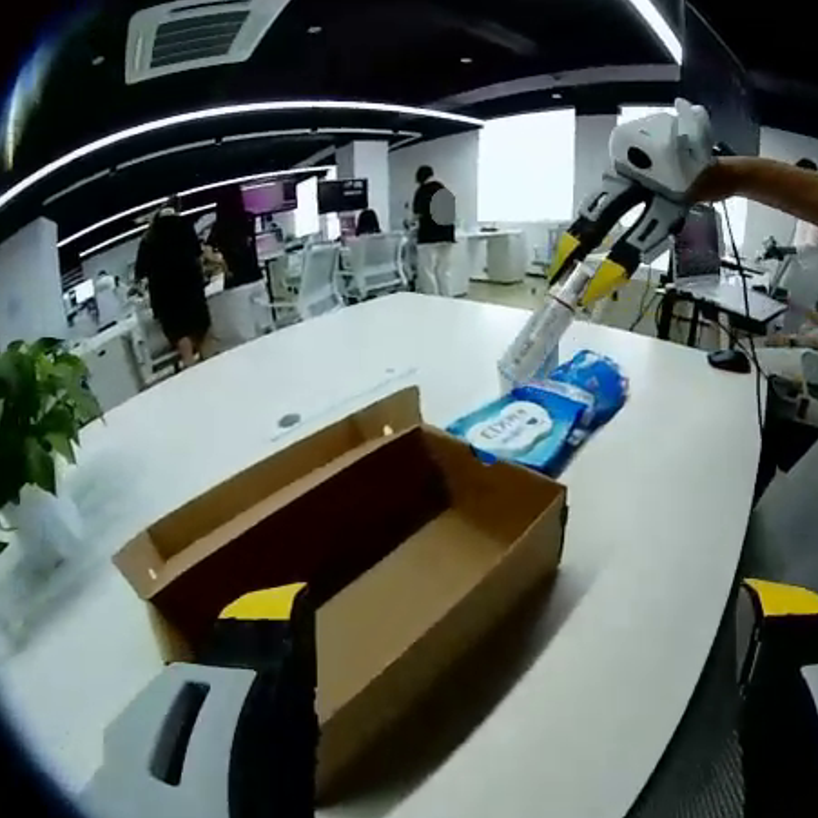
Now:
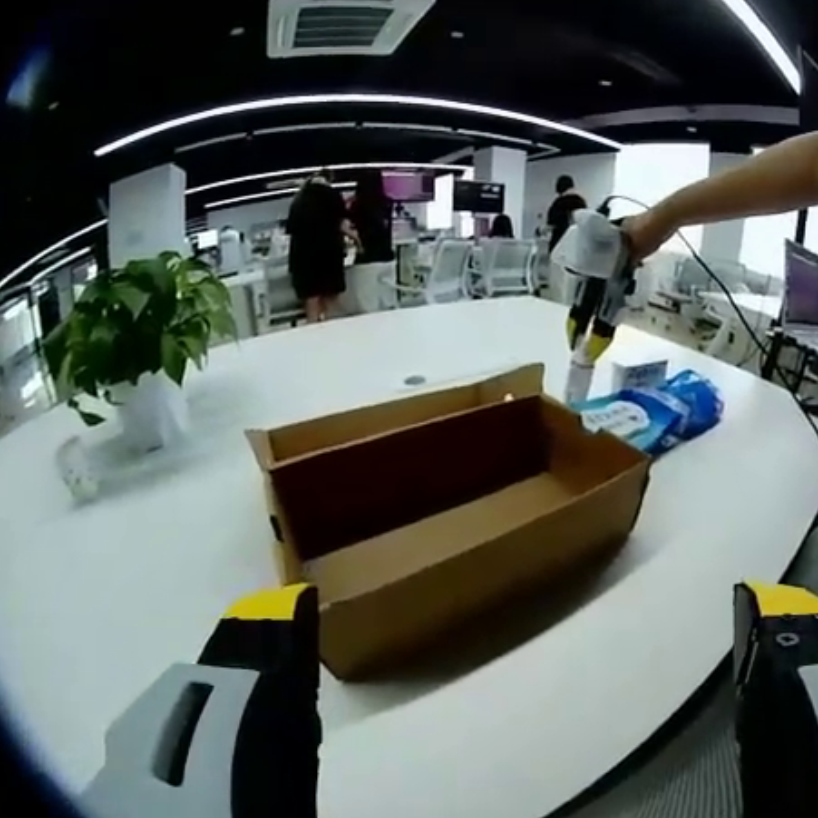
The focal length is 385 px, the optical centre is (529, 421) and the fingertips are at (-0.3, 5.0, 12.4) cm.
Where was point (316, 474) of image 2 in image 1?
[206, 575]
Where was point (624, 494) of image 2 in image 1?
[546, 534]
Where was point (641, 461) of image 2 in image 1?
[556, 495]
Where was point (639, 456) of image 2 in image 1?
[553, 488]
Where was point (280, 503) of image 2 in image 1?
[172, 629]
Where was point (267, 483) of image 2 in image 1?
[151, 612]
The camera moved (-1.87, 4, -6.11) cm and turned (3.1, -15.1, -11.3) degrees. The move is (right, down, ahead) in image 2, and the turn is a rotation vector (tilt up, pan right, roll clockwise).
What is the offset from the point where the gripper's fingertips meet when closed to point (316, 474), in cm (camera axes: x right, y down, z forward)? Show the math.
In image 1: (206, 575)
Lens distortion: too large to triangulate
Depth ≈ 28.6 cm
Right of the camera ≈ -17.9 cm
Down from the camera ≈ 4.4 cm
From the fingertips = (right, down, depth) − fingertips = (-17.9, 4.4, 28.6) − (-0.3, 5.0, 12.4) = (-17.6, -0.6, 16.2) cm
Is that point where the fingertips would close? no
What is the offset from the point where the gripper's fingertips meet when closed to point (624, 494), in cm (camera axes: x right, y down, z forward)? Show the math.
In image 1: (546, 534)
Lens distortion: small
Corrected for the turn = (546, 534) rotated by (-3.1, 15.1, 11.3) degrees = (625, 574)
Parallax in y = 574 − 494 = 80 px
Pixels from centre = 574 − 421 = 153 px
Depth = (focal length × move down − pixels from centre × move ahead) / parallax = (385 × 4 − 153 × (-6.11)) / 80 = (1540 − (-934.83)) / 80 = 2474.83 / 80 = 30.9 cm
Right of the camera ≈ 8.0 cm
Down from the camera ≈ 6.1 cm
From the fingertips = (right, down, depth) − fingertips = (8.0, 6.1, 30.9) − (-0.3, 5.0, 12.4) = (8.3, 1.1, 18.5) cm
Is that point where the fingertips would close? no
